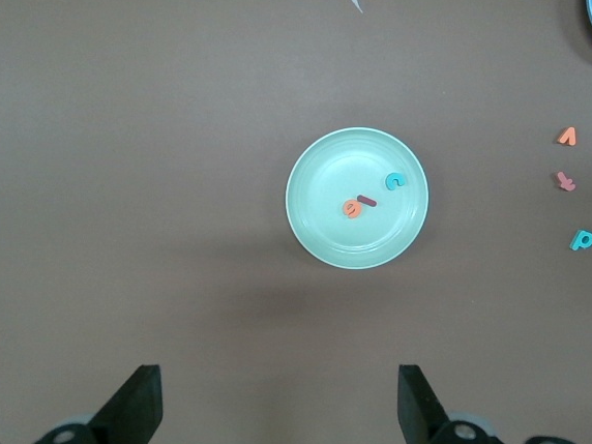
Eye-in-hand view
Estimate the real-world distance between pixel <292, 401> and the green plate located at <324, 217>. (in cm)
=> 30cm
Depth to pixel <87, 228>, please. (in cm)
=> 60cm
